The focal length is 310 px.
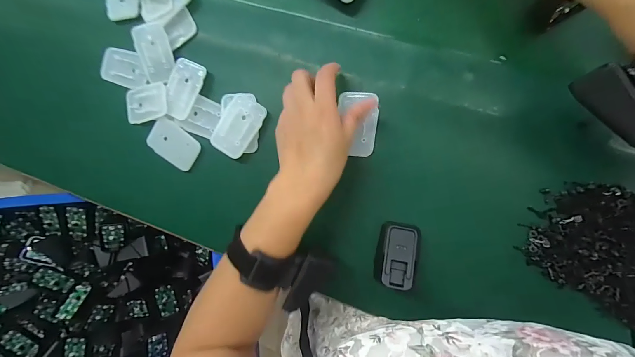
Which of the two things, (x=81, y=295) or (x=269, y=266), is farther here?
(x=81, y=295)

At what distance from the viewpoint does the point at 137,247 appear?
550 millimetres

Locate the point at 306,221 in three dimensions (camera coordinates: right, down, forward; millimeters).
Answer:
(-10, 39, 282)

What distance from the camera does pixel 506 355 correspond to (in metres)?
0.200

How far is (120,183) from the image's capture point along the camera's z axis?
2.183 feet

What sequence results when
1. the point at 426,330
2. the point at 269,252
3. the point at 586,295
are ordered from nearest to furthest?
1. the point at 426,330
2. the point at 269,252
3. the point at 586,295

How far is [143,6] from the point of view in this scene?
364mm

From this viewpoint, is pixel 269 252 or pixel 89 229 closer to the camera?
pixel 269 252

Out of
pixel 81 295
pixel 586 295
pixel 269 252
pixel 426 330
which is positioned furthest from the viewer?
pixel 81 295

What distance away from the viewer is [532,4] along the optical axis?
0.306m

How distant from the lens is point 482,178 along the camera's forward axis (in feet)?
1.094

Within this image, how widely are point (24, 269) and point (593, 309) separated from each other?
2.763 ft

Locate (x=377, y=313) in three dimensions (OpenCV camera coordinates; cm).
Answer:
(6.8, 15.4, 35.0)

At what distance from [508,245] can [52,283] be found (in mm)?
714

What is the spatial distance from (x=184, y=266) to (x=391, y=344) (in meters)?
0.516

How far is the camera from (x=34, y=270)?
54.4cm

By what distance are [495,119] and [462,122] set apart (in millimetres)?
32

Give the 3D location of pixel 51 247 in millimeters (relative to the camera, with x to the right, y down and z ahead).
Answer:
(-451, 116, 518)

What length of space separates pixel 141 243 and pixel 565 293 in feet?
2.013

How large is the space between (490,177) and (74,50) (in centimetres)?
74.7

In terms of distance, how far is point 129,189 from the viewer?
0.682 metres

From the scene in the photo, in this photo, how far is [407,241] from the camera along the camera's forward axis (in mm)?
317

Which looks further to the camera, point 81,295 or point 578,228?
point 81,295
